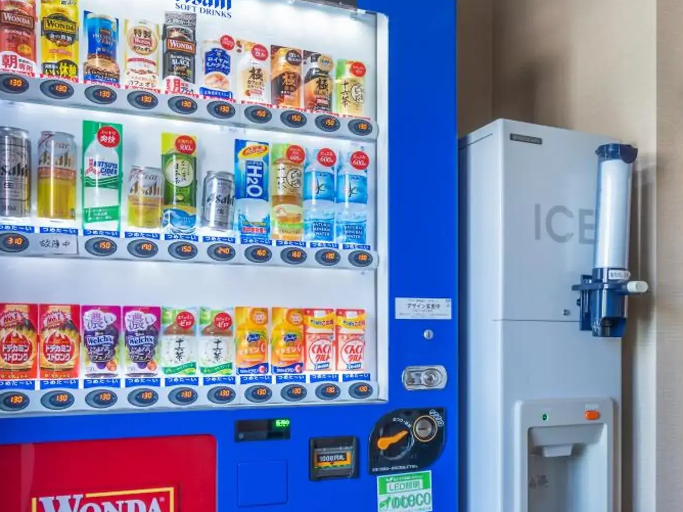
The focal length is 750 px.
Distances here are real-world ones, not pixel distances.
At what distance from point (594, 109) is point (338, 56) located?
87 centimetres

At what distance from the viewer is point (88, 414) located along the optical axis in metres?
1.74

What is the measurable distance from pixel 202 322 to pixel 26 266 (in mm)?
375

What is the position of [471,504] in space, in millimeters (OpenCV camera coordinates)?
(377, 727, 2107)

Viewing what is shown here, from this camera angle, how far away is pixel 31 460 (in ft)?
5.62

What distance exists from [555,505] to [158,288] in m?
1.23

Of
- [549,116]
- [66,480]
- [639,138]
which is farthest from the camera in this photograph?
[549,116]

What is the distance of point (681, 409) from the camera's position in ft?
6.84

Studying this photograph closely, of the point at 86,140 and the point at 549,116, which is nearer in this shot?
the point at 86,140

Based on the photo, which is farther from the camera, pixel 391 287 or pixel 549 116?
pixel 549 116

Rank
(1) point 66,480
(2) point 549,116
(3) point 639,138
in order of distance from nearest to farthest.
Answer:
1. (1) point 66,480
2. (3) point 639,138
3. (2) point 549,116

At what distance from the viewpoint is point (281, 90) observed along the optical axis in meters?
1.98

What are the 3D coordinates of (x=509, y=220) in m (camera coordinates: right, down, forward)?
(0.46, -0.09, 2.01)

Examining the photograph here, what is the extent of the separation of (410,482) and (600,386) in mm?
615

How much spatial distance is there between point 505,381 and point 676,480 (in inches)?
25.2

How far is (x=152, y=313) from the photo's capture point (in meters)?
1.82

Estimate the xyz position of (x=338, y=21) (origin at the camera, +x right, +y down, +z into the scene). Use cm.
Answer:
(1, -61, 209)

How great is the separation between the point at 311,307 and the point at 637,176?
1034 millimetres

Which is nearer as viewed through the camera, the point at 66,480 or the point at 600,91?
the point at 66,480

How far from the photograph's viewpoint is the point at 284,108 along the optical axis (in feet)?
6.37

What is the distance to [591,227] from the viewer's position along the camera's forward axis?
2105 mm

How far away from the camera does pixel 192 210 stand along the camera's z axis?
1881 millimetres

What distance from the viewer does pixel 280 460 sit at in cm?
184
